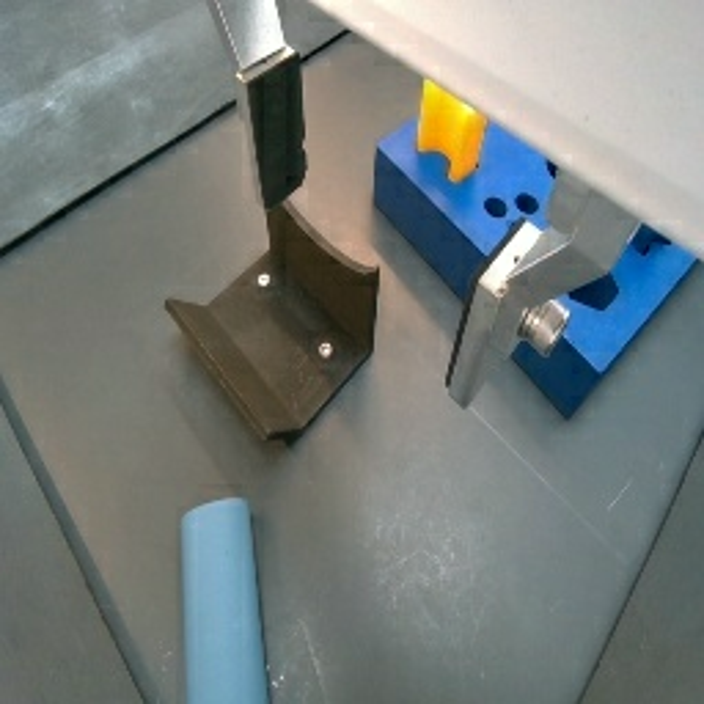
Can you see whether point (455, 169) or point (193, 496) is farther from the camera? Answer: point (455, 169)
Can you see whether point (254, 441) or point (111, 193) is farther from the camera? Answer: point (111, 193)
Can you see whether the board near (441, 224) or point (262, 163) is farther from the camera? Answer: board near (441, 224)
What's the camera's distance to point (177, 279) in mm? A rough figure will do. Just the number. Answer: 377
Camera distance of point (314, 328) in mm? A rough figure will do. Just the number. Answer: 345
